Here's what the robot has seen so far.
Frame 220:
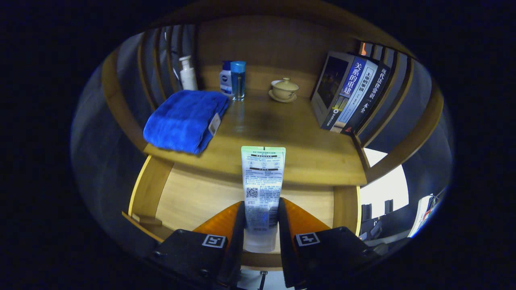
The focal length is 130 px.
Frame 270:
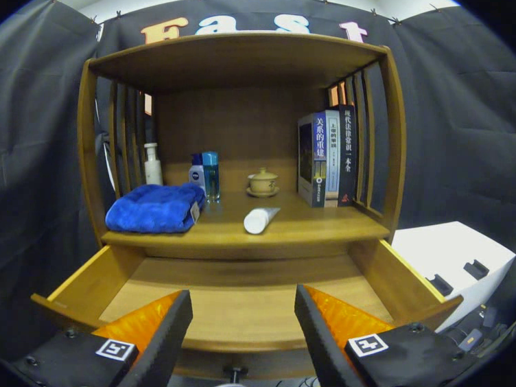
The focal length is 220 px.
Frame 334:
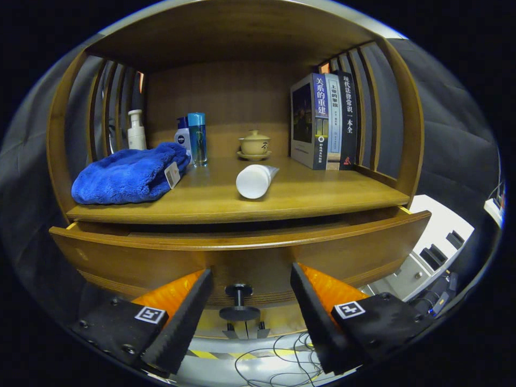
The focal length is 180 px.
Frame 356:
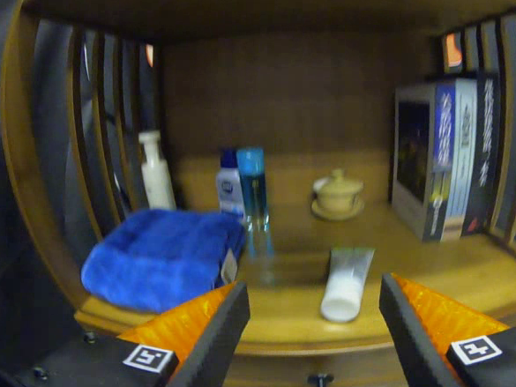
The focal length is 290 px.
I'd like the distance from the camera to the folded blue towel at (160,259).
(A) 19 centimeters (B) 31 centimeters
(B)
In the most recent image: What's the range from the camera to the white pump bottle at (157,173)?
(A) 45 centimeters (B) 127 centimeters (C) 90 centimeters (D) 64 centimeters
(A)
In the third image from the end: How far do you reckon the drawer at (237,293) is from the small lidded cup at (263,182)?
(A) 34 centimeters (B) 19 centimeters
(A)
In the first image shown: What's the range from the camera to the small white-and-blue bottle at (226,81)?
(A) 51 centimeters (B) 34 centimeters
(B)
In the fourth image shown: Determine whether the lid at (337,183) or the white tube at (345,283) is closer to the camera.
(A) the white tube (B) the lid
(A)
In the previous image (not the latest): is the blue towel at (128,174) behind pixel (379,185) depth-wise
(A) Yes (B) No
(B)
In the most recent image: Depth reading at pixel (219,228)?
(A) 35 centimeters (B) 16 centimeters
(A)
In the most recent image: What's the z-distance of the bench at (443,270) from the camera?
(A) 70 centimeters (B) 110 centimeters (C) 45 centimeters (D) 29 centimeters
(D)
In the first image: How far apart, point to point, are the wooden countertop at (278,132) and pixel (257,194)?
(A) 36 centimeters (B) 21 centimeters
(B)
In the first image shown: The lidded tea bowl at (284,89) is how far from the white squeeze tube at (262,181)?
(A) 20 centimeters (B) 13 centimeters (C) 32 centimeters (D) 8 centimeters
(C)
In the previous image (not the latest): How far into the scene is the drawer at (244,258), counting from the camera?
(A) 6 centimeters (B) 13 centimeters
(B)
